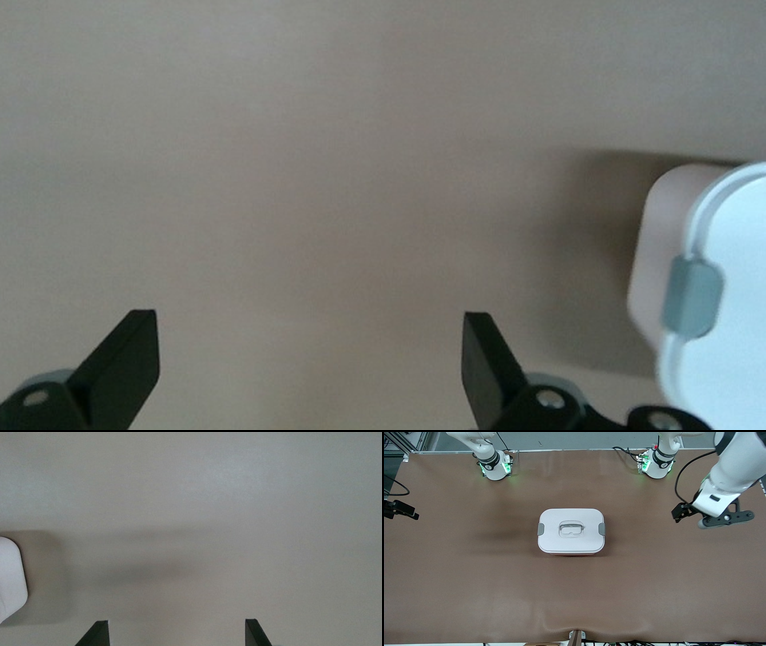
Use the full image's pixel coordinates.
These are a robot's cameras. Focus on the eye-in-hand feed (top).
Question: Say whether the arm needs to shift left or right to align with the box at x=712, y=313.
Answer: right

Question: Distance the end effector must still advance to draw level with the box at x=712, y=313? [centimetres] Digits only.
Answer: 24.6

